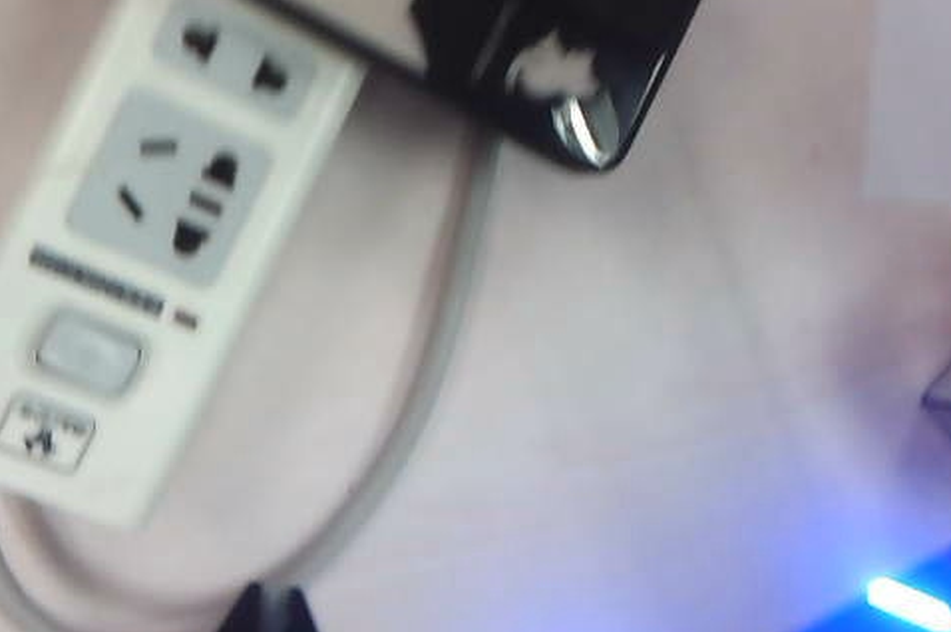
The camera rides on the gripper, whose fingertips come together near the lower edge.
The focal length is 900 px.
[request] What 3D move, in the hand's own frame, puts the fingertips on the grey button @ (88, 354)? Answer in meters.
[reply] Measured from the fingertips in the gripper's own frame, the grey button @ (88, 354) lies 0.050 meters to the left, 0.036 meters down and 0.092 meters forward.
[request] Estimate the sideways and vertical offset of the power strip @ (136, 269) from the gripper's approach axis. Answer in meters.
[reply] It's 0.040 meters to the left and 0.020 meters down.
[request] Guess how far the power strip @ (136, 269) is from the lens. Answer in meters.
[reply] That's 0.194 meters.
